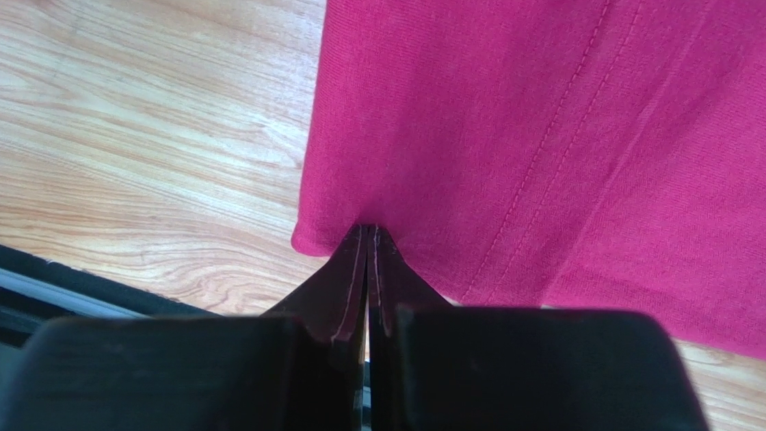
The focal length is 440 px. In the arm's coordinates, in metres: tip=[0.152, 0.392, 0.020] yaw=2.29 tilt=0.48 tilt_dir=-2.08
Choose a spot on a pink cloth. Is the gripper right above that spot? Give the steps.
Pink cloth: at (562, 111)
Where the gripper would land: (367, 230)
Offset right in the image ≈ 0.056 m
Offset up in the image ≈ 0.046 m
Image right, in the arm's axes = (cos(yaw), sin(yaw)) = (cos(2.29), sin(2.29)) = (-0.659, 0.752)
Image up, in the arm's axes = (-sin(yaw), cos(yaw)) = (-0.752, -0.659)
Move = offset right * image right + offset up * image up = 0.056 * (-0.659, 0.752) + 0.046 * (-0.752, -0.659) = (-0.071, 0.012) m
New position = tip + move = (0.152, 0.392) + (-0.071, 0.012) = (0.081, 0.404) m
Length of the move = sqrt((-0.071)^2 + 0.012^2) = 0.072 m
Lined up (within 0.02 m)? 0.072 >= 0.02, so no
